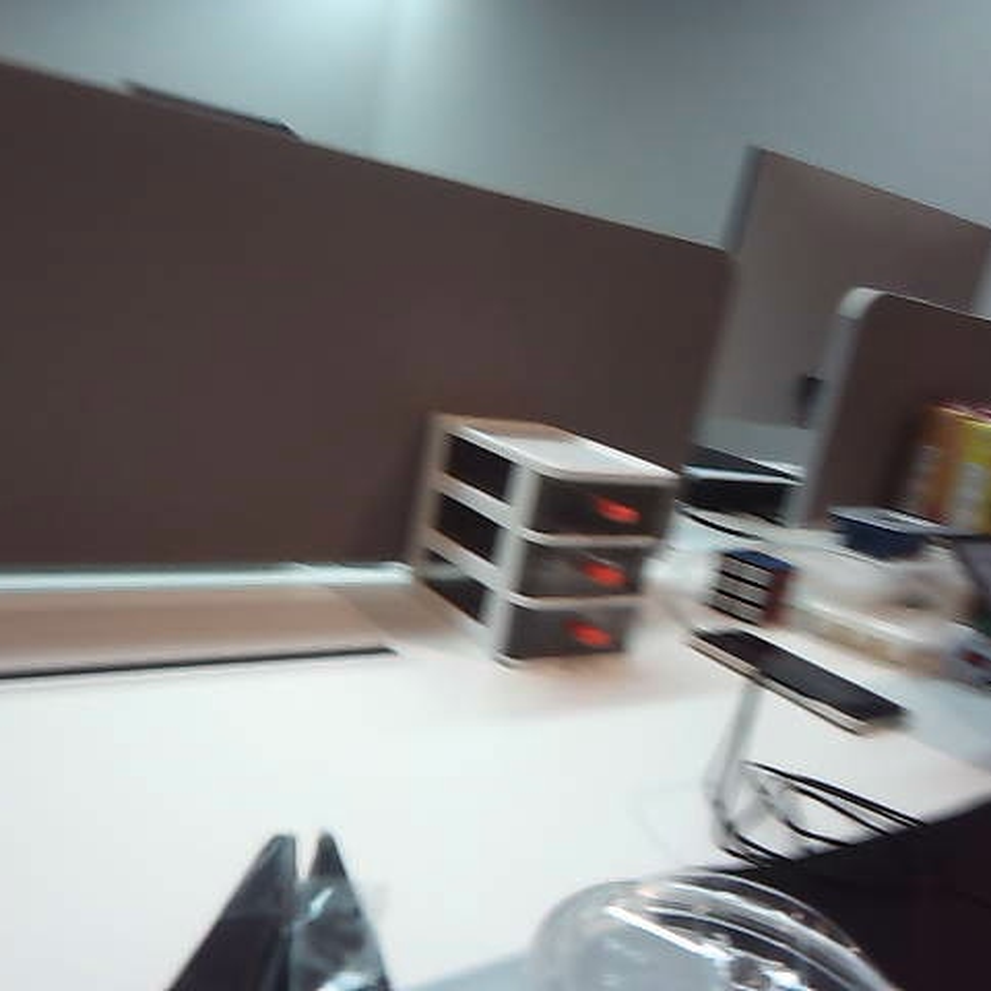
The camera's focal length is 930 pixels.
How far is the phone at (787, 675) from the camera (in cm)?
72.4
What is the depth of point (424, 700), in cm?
61.9
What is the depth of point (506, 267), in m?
0.770
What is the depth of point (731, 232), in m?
1.325
